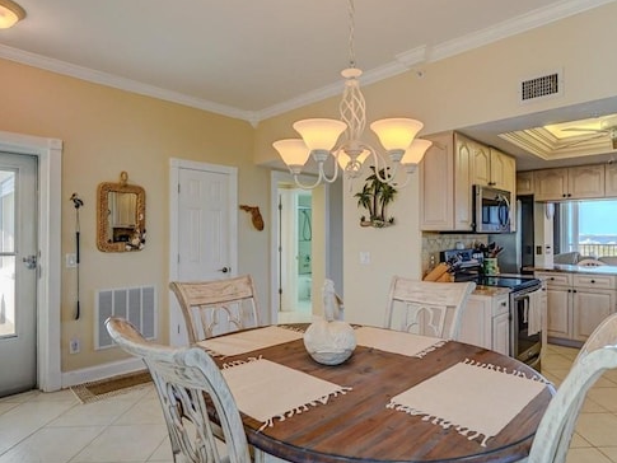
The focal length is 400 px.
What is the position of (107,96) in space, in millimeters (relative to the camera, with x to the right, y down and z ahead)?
(-1834, -1254, 3809)

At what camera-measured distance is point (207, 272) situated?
14.6 feet

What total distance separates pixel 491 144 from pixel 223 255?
3044 millimetres

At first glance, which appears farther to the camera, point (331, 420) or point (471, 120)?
point (471, 120)

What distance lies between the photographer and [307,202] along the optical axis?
748 centimetres

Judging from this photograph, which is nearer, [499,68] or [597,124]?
[499,68]

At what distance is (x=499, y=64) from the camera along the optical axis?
2689mm

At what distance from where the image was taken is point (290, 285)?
22.6ft

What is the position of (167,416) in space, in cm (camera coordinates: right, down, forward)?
(-45, 60, 136)

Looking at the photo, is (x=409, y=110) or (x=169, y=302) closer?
(x=409, y=110)

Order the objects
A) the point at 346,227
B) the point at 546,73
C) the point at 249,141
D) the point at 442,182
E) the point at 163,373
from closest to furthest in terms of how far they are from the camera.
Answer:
1. the point at 163,373
2. the point at 546,73
3. the point at 442,182
4. the point at 346,227
5. the point at 249,141

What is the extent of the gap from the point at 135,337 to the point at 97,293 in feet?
9.41

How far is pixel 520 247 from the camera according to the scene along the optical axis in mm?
4865

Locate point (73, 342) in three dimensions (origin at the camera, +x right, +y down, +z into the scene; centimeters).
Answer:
(-200, 95, 366)

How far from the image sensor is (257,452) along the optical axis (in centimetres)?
110

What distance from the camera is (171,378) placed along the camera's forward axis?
1.12m

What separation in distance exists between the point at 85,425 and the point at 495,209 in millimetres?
3687

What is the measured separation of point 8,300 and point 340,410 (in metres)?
3.47

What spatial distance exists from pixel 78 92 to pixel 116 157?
62 centimetres

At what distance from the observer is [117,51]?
3.25 metres

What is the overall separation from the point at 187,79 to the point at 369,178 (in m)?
1.94

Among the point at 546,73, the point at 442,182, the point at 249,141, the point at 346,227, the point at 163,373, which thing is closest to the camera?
the point at 163,373

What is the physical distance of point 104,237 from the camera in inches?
149
